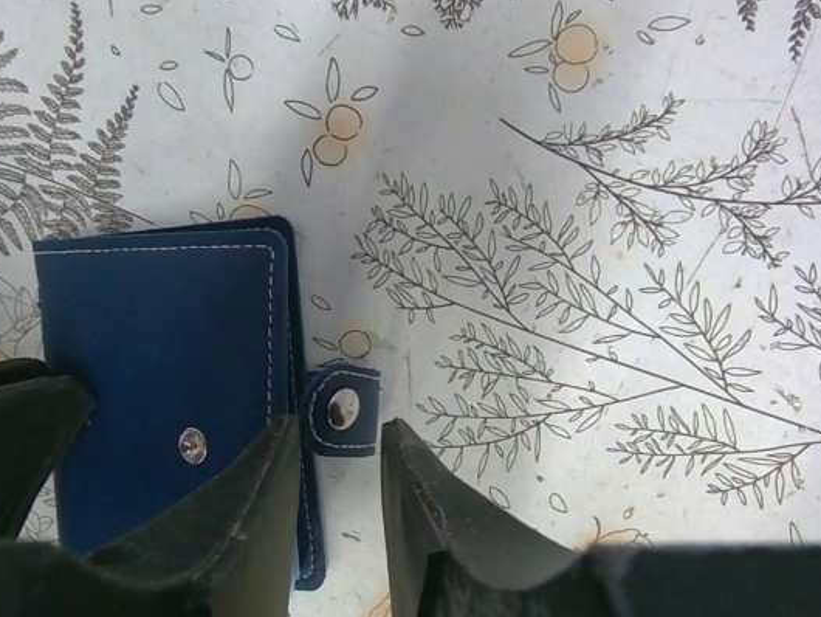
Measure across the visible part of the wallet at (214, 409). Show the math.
Actual span ≈ 7.6 cm
Endpoints: (89, 421), (376, 395)
Apparent span = √((376 - 89)² + (421 - 395)²) = 288 px
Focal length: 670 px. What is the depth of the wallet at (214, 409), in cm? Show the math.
Distance from the camera = focal length · actual span / apparent span = 670 · 7.6 / 288 = 17.7 cm
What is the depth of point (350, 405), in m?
0.163
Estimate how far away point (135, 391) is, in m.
0.170
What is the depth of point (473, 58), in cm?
16.9
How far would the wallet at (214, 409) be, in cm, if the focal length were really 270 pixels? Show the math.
Distance from the camera = focal length · actual span / apparent span = 270 · 7.6 / 288 = 7.1 cm
